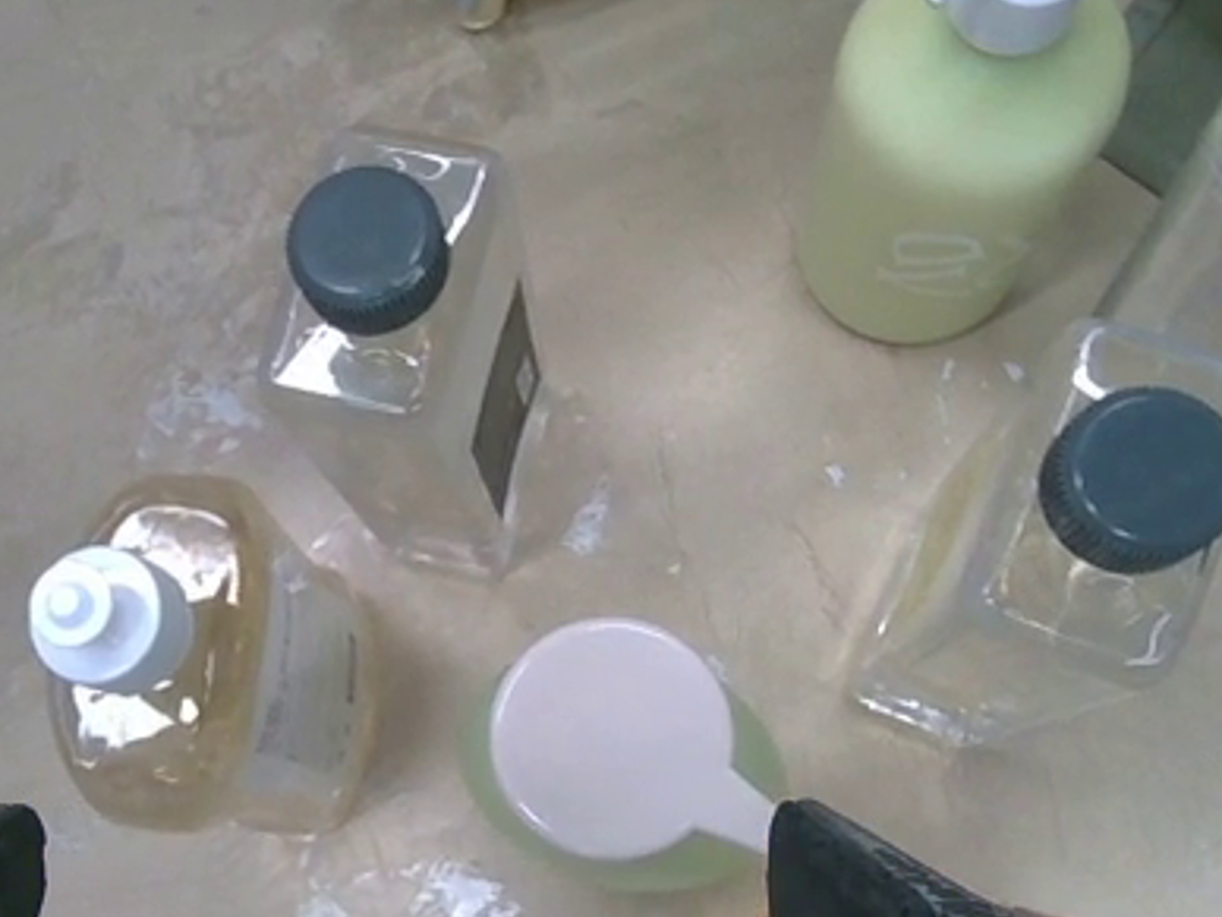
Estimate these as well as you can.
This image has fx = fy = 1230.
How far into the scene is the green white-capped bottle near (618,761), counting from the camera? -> 23.8 cm
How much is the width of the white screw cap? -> 3.4 cm
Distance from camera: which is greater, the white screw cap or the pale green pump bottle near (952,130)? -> the pale green pump bottle
